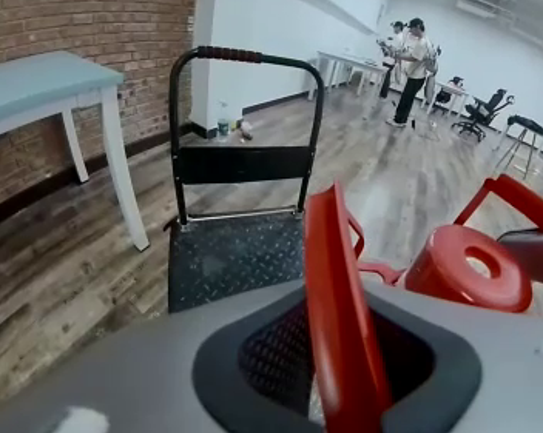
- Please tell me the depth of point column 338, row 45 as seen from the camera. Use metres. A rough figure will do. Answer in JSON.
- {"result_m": 3.1}
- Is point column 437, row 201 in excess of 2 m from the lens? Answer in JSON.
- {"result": false}
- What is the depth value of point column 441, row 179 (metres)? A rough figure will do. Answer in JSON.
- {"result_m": 1.8}
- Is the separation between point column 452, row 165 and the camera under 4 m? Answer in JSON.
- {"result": true}
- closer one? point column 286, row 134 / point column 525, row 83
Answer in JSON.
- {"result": "point column 286, row 134"}
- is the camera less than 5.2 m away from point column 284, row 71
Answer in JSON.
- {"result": true}
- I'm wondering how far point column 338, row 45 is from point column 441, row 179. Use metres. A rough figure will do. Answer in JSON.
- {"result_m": 3.0}
